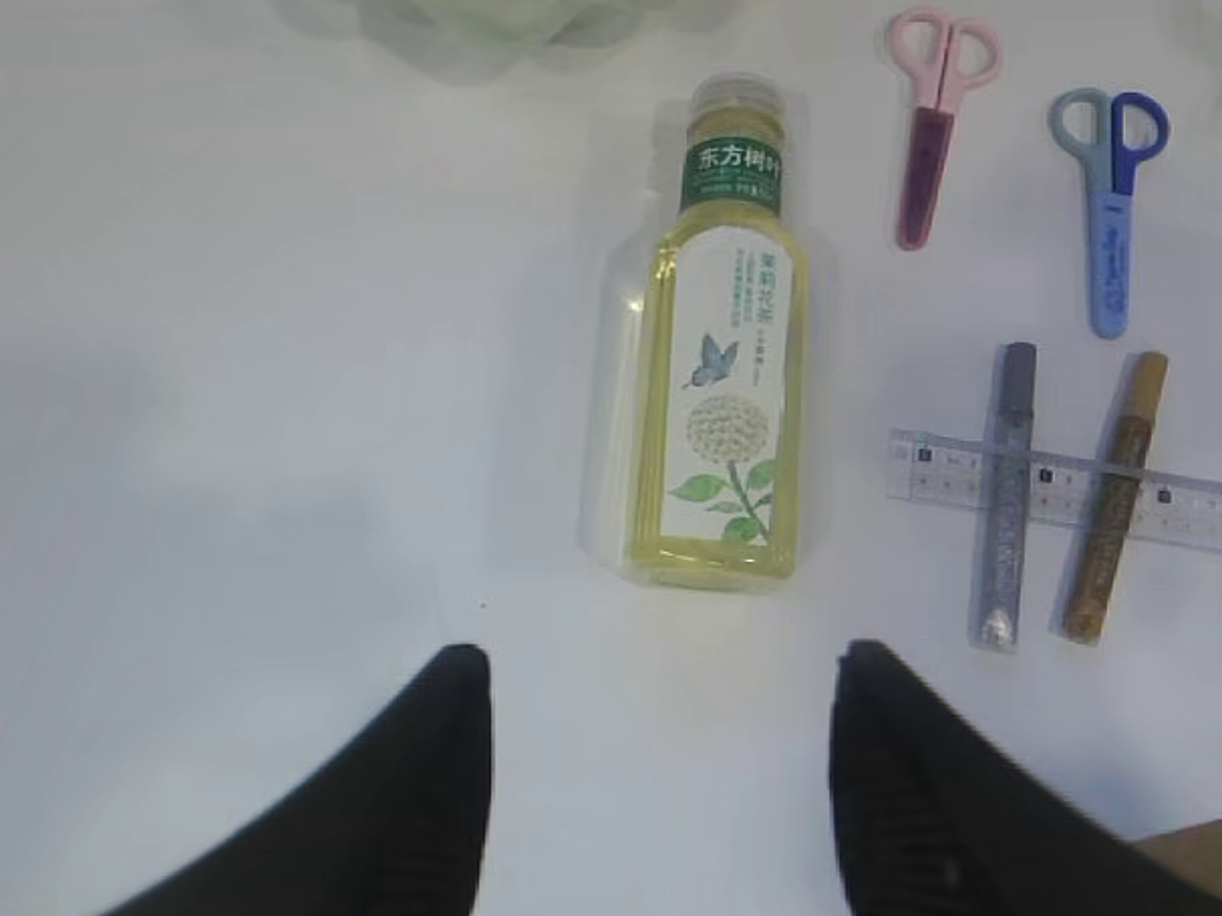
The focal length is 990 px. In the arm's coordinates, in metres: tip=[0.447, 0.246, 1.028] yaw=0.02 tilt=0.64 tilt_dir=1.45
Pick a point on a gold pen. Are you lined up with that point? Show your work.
Gold pen: pixel (1116, 502)
Going straight down, the gripper lands at: (579, 716)
Offset right in the image ≈ 0.215 m
Offset up in the image ≈ 0.087 m
Image right, in the arm's axes = (cos(yaw), sin(yaw)) = (cos(0.02), sin(0.02)) = (1.000, 0.020)
Image up, in the arm's axes = (-sin(yaw), cos(yaw)) = (-0.020, 1.000)
Move = offset right × image right + offset up × image up = 0.215 × (1.000, 0.020) + 0.087 × (-0.020, 1.000) = (0.213, 0.091) m
Target = tip + move = (0.447, 0.246) + (0.213, 0.091) = (0.660, 0.337) m
Length of the move = √(0.213² + 0.091²) = 0.232 m
Lined up (within 0.02 m)? 0.232 ≥ 0.02, so no
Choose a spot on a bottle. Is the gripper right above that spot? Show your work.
Bottle: pixel (717, 472)
Going straight down, the gripper lands at: (579, 716)
Offset right in the image ≈ 0.043 m
Offset up in the image ≈ 0.081 m
Image right, in the arm's axes = (cos(yaw), sin(yaw)) = (cos(0.02), sin(0.02)) = (1.000, 0.020)
Image up, in the arm's axes = (-sin(yaw), cos(yaw)) = (-0.020, 1.000)
Move = offset right × image right + offset up × image up = 0.043 × (1.000, 0.020) + 0.081 × (-0.020, 1.000) = (0.041, 0.082) m
Target = tip + move = (0.447, 0.246) + (0.041, 0.082) = (0.488, 0.328) m
Length of the move = √(0.041² + 0.082²) = 0.092 m
Lined up (within 0.02 m)? 0.092 ≥ 0.02, so no
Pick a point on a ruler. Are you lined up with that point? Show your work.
Ruler: pixel (1182, 512)
Going straight down, the gripper lands at: (579, 716)
Offset right in the image ≈ 0.244 m
Offset up in the image ≈ 0.083 m
Image right, in the arm's axes = (cos(yaw), sin(yaw)) = (cos(0.02), sin(0.02)) = (1.000, 0.020)
Image up, in the arm's axes = (-sin(yaw), cos(yaw)) = (-0.020, 1.000)
Move = offset right × image right + offset up × image up = 0.244 × (1.000, 0.020) + 0.083 × (-0.020, 1.000) = (0.242, 0.088) m
Target = tip + move = (0.447, 0.246) + (0.242, 0.088) = (0.689, 0.334) m
Length of the move = √(0.242² + 0.088²) = 0.258 m
Lined up (within 0.02 m)? 0.258 ≥ 0.02, so no
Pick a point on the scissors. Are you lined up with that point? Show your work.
Scissors: pixel (1108, 160)
Going straight down, the gripper lands at: (579, 716)
Offset right in the image ≈ 0.234 m
Offset up in the image ≈ 0.248 m
Image right, in the arm's axes = (cos(yaw), sin(yaw)) = (cos(0.02), sin(0.02)) = (1.000, 0.020)
Image up, in the arm's axes = (-sin(yaw), cos(yaw)) = (-0.020, 1.000)
Move = offset right × image right + offset up × image up = 0.234 × (1.000, 0.020) + 0.248 × (-0.020, 1.000) = (0.229, 0.253) m
Target = tip + move = (0.447, 0.246) + (0.229, 0.253) = (0.676, 0.499) m
Length of the move = √(0.229² + 0.253²) = 0.341 m
Lined up (within 0.02 m)? 0.341 ≥ 0.02, so no
